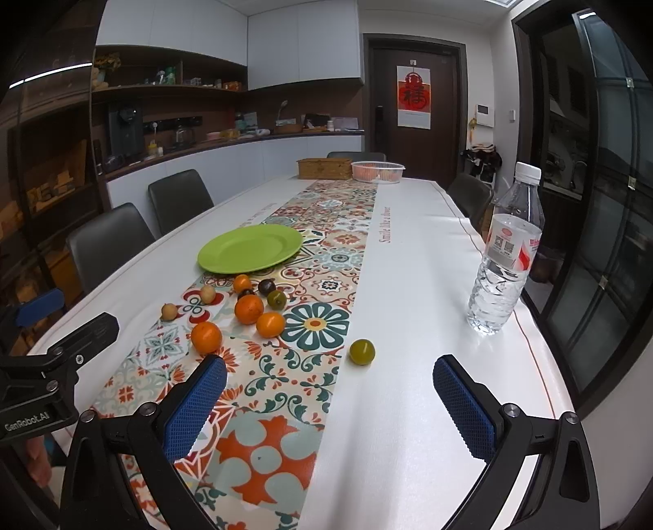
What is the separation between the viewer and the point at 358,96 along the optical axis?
6.080 ft

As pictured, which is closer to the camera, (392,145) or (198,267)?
(198,267)

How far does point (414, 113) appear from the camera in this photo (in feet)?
6.518

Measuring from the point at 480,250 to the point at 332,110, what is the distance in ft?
7.035

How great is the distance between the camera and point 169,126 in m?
1.327

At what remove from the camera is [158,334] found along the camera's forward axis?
30.5 centimetres

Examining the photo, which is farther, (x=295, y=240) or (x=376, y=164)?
(x=376, y=164)

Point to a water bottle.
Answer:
[505,253]

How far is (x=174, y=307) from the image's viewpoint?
33.2 cm

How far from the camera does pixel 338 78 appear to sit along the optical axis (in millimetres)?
1572

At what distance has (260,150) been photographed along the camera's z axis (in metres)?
1.985

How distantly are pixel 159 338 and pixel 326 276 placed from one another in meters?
0.290

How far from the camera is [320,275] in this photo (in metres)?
0.427

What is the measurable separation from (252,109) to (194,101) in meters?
0.708

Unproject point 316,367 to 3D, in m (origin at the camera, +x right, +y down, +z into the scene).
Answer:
(-0.016, 0.096, 0.270)

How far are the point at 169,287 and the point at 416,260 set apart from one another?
47.7cm

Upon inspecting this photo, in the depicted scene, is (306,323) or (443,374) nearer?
(443,374)

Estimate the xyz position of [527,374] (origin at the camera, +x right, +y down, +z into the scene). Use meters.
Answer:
(0.250, 0.118, 0.230)
